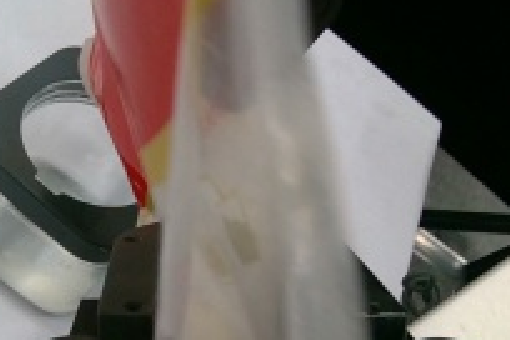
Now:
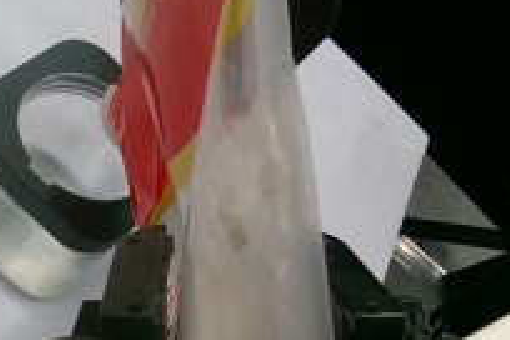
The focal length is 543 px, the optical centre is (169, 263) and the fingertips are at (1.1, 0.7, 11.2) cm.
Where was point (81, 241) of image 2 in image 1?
[93, 251]
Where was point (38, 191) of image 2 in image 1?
[46, 201]
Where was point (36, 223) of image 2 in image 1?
[46, 236]
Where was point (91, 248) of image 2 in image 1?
[105, 258]
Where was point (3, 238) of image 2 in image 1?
[15, 255]
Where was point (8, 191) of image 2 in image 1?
[15, 204]
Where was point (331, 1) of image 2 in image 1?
out of view
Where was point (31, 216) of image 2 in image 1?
[40, 228]
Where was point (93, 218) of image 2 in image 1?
[105, 227]
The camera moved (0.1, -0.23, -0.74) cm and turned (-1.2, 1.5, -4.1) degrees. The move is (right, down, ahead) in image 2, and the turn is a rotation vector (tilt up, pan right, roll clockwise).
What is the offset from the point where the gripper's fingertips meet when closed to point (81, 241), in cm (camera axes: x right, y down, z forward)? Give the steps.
Match in image 1: (93, 251)
Lens distortion: small
Without the rotation = (93, 251) rotated by (1.2, -1.5, 4.1) degrees = (80, 234)
Shift in y = 234 - 241 = -7 px, too small to triangulate
Estimated depth ≈ 19.5 cm
Right of the camera = (x - centre x) * depth / focal length = (81 - 169) * 19.5 / 543 = -3.2 cm
Down from the camera = (y - centre y) * depth / focal length = (241 - 263) * 19.5 / 543 = -0.8 cm
Offset = (right, down, depth) - fingertips = (-3.2, -0.8, 19.5) - (1.1, 0.7, 11.2) = (-4.3, -1.5, 8.3) cm
Between the fingers? no
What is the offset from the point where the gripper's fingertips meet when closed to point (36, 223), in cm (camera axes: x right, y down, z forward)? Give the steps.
Match in image 1: (46, 236)
Lens distortion: small
Without the rotation = (46, 236) rotated by (1.2, -1.5, 4.1) degrees = (33, 215)
Shift in y = 215 - 223 = -8 px, too small to triangulate
Estimated depth ≈ 20.1 cm
Right of the camera = (x - centre x) * depth / focal length = (36 - 169) * 20.1 / 543 = -4.9 cm
Down from the camera = (y - centre y) * depth / focal length = (223 - 263) * 20.1 / 543 = -1.5 cm
Offset = (right, down, depth) - fingertips = (-4.9, -1.5, 20.1) - (1.1, 0.7, 11.2) = (-6.0, -2.2, 8.9) cm
Between the fingers? no
